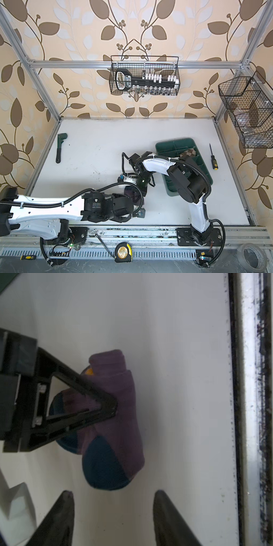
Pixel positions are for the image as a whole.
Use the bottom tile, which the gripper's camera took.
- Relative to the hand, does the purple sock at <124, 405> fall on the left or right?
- right
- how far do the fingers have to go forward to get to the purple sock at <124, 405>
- around 8.6 centimetres
